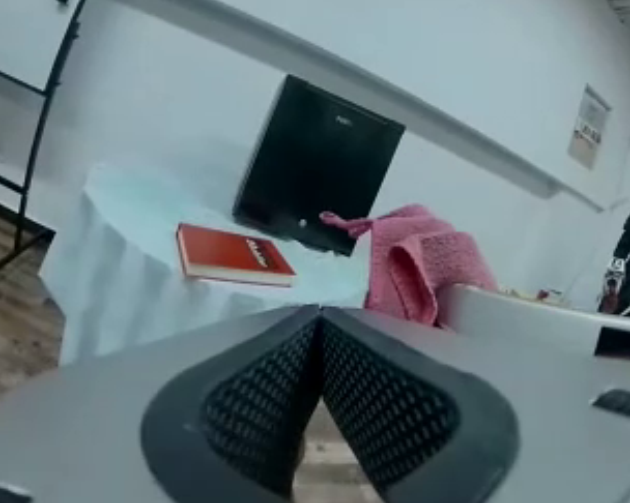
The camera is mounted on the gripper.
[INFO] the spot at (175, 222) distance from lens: 0.77 metres
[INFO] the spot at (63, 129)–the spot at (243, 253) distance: 1.29 metres
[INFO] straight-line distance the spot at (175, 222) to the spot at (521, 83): 1.95 metres
